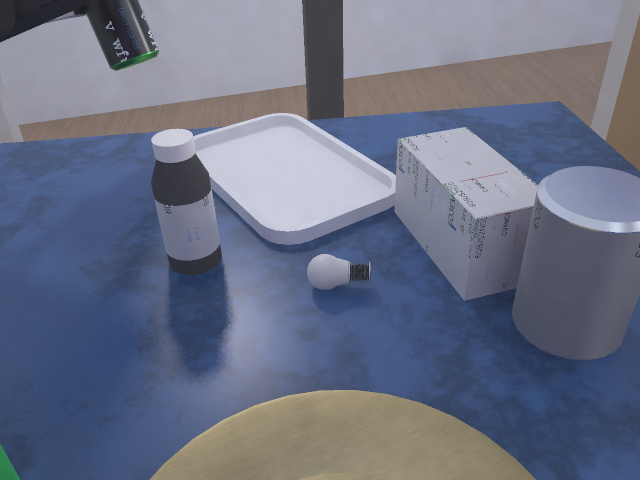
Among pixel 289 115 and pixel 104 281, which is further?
pixel 289 115

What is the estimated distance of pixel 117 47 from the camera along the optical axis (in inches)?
23.17

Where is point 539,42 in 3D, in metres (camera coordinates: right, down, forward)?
(1.354, -1.219, 3.669)

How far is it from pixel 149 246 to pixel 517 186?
308mm

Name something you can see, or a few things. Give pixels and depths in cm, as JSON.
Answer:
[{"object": "tray", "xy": [292, 177], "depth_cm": 60.3}, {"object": "bottle", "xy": [184, 204], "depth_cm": 44.5}]

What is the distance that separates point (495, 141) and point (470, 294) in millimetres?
276

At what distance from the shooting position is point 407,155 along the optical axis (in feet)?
1.620

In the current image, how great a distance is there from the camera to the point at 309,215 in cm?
54.5

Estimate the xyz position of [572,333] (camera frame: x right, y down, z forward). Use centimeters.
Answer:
(16.1, 6.0, 37.9)

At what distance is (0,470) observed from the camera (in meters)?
0.243

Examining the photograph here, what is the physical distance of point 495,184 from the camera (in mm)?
439

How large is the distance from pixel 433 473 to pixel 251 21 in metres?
3.077

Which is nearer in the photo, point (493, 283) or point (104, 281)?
point (493, 283)

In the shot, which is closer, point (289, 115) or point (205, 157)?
point (205, 157)

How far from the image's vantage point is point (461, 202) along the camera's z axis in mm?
420

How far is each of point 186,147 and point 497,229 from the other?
0.752 feet

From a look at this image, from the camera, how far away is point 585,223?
337 mm

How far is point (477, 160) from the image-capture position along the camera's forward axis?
47.0 cm
